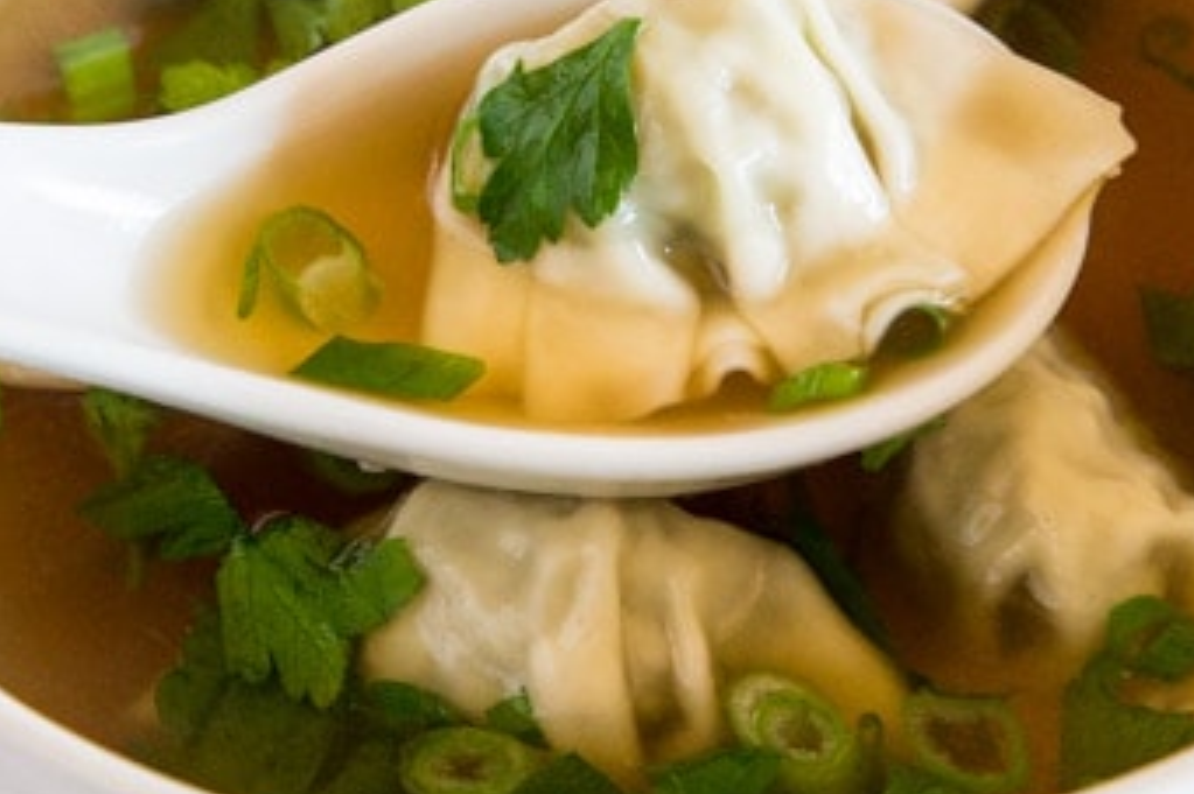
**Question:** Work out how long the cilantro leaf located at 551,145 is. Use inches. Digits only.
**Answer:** 0.8

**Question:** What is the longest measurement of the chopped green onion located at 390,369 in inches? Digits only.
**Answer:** 0.6

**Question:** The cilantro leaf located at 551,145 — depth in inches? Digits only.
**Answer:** 14.2

